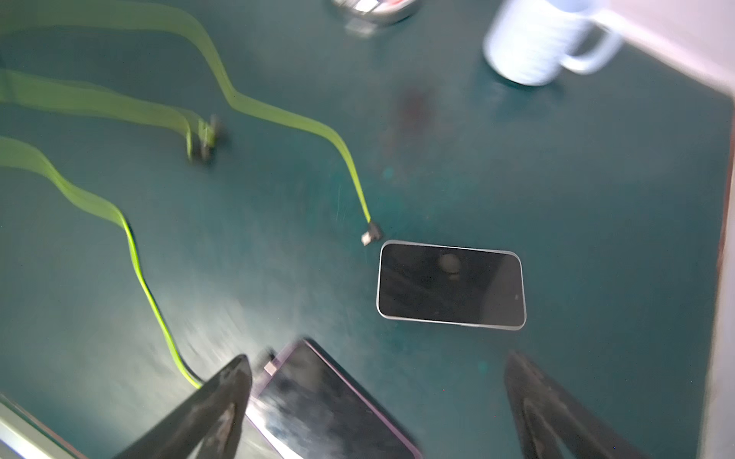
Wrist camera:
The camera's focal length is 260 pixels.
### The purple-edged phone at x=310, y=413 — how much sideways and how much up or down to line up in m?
Left 0.059 m / down 0.159 m

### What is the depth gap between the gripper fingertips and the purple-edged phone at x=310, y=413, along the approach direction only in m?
Around 0.074 m

